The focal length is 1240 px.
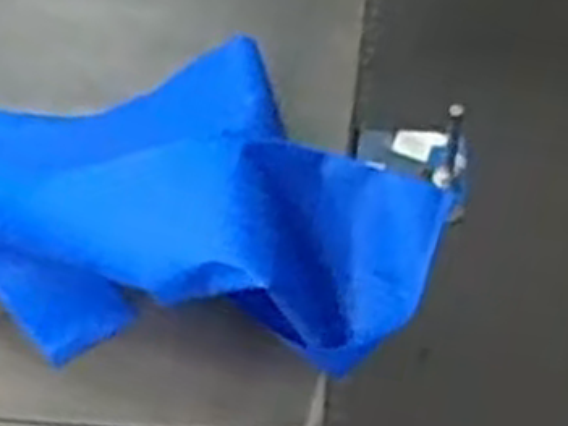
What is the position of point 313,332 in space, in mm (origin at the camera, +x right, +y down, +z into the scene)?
(16, 66, 683)

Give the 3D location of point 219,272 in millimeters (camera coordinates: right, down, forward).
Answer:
(-34, 31, 644)

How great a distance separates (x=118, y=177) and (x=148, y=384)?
0.394 feet

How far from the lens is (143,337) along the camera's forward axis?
0.724 m

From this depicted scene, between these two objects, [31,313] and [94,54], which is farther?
[94,54]

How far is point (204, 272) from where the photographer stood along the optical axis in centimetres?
64.8

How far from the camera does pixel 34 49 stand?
91.8 cm

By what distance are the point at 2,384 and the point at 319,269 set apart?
19.5 cm

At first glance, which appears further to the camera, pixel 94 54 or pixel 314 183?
pixel 94 54

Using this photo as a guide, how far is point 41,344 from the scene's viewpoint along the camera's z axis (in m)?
0.738

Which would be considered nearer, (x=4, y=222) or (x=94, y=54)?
(x=4, y=222)

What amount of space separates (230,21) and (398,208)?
0.282m

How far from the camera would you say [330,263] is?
69.0 centimetres

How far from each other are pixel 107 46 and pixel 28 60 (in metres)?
0.060

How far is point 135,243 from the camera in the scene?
669 millimetres

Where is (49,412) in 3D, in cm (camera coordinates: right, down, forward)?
(-13.4, 11.4, 70.7)

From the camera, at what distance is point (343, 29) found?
960 millimetres

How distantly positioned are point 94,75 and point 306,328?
32.8cm

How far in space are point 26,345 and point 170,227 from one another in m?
0.143

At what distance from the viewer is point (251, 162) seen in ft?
2.180

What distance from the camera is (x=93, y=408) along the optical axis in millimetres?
706
